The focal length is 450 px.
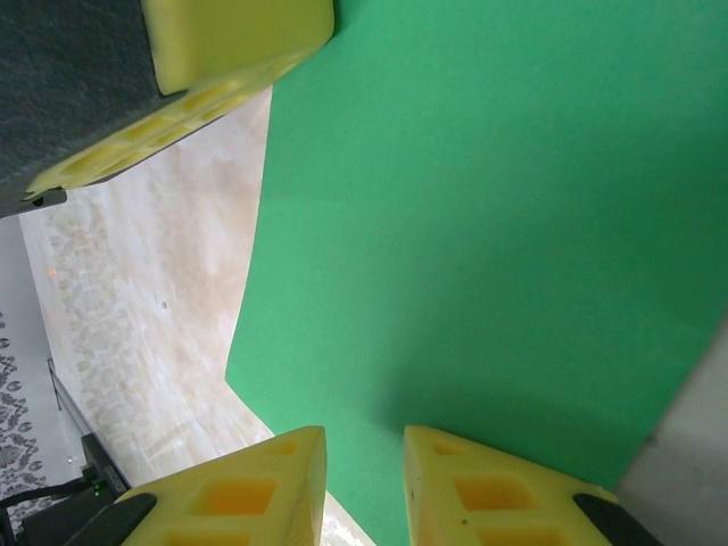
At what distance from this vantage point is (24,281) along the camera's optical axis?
52.5cm

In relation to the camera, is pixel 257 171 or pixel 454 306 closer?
pixel 454 306

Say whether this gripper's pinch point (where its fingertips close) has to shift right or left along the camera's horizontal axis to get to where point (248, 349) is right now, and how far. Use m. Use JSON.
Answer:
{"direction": "left", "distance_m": 0.037}

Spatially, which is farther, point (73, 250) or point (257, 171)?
point (73, 250)

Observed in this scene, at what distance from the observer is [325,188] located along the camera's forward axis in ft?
0.326

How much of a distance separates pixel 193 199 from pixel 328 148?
0.239ft

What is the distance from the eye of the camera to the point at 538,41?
0.200 ft

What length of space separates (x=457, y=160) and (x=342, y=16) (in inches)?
1.51

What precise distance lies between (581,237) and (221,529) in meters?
0.062

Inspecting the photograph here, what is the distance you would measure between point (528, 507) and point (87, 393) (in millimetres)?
424

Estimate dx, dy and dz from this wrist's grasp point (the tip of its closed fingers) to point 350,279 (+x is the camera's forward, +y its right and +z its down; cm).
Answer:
(0.6, -0.4, -3.5)

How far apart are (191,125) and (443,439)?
7.6 centimetres

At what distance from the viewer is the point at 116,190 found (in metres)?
0.209

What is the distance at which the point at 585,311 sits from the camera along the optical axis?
6.4 cm

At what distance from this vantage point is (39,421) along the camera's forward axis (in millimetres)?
579

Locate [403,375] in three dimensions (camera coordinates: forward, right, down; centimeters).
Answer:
(9.4, 0.8, 2.0)

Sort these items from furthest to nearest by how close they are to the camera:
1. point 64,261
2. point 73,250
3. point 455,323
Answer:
point 64,261 → point 73,250 → point 455,323

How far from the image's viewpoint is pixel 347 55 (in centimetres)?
8.7

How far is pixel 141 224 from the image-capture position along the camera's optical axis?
0.632 feet

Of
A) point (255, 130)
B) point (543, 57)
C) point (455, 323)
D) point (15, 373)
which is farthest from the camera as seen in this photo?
point (15, 373)

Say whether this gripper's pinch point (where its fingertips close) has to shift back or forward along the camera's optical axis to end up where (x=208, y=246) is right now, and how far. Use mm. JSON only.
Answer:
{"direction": "forward", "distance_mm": 55}

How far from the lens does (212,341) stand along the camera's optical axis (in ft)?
0.532

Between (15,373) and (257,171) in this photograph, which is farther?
(15,373)

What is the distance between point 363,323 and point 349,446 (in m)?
0.035

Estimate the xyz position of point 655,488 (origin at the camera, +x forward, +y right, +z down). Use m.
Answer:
(0.062, 0.041, 0.029)

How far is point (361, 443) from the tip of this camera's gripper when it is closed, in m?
0.016

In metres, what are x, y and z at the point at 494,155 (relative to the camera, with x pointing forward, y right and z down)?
(0.069, 0.020, -0.019)
